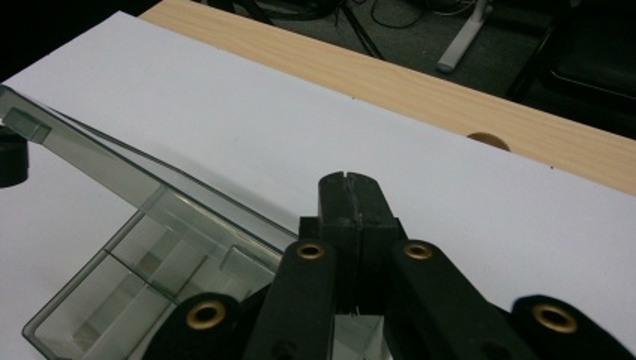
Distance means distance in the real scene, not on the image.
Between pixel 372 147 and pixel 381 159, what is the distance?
0.054 feet

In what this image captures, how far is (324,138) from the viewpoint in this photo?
0.332 meters

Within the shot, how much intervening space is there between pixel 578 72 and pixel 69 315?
0.935 metres

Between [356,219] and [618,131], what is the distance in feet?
4.800

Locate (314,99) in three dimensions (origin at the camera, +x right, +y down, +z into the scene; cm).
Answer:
(-0.4, -8.9, 36.3)

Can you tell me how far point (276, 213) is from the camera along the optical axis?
28.8 centimetres

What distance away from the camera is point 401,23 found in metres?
1.502

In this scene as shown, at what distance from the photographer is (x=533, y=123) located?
354 mm

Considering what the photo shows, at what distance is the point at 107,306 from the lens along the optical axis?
0.251 meters

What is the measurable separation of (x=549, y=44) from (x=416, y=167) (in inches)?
27.97

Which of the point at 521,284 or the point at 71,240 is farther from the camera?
the point at 71,240

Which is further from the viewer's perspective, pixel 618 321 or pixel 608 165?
pixel 608 165

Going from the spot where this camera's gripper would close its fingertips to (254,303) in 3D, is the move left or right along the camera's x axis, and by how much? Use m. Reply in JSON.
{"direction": "left", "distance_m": 0.022}

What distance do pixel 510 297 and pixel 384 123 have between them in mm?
190

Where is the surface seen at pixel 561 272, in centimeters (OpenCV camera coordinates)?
(18.5, 7.0, 24.5)

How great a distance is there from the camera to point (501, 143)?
13.47 inches

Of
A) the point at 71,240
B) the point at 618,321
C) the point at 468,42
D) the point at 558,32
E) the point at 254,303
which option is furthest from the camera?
the point at 468,42

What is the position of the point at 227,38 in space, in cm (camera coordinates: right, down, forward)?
(-13.1, -20.5, 47.2)

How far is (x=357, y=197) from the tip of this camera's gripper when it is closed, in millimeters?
20

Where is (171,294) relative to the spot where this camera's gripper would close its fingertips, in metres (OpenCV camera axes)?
(-0.120, 0.081, 0.134)

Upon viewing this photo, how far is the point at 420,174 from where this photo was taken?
0.301 meters

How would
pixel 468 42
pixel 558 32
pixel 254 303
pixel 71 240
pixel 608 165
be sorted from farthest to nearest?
pixel 468 42, pixel 558 32, pixel 608 165, pixel 71 240, pixel 254 303

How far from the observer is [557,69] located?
71.9cm

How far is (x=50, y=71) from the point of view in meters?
0.419

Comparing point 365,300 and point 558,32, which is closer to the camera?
point 365,300

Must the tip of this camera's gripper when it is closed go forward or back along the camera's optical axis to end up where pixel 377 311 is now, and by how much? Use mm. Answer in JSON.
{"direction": "back", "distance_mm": 32}

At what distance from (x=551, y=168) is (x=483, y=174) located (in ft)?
0.198
